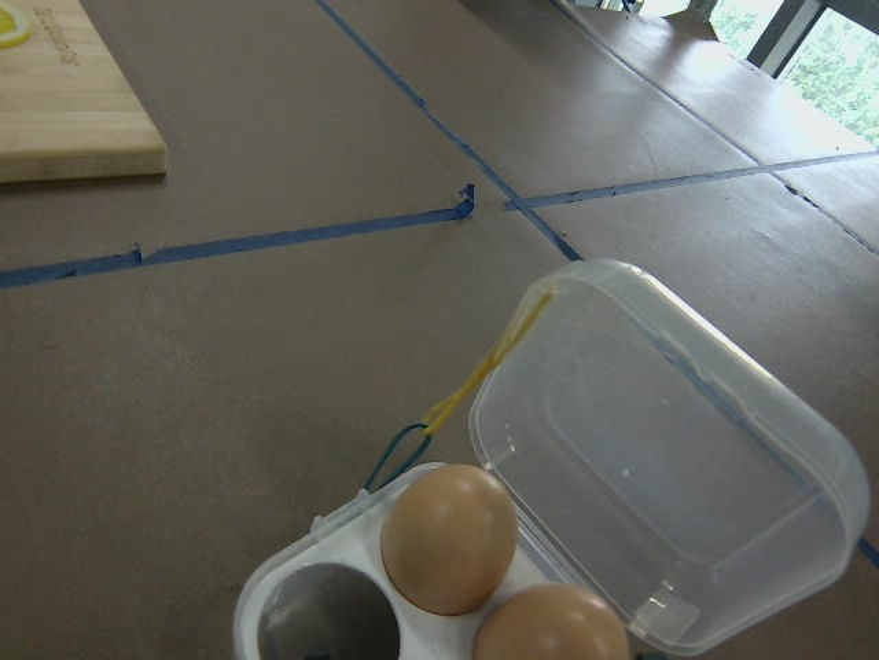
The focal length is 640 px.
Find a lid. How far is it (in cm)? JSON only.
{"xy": [688, 491], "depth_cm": 21.7}
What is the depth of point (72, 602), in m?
0.20
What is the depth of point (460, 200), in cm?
44.3
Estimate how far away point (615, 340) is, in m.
0.19
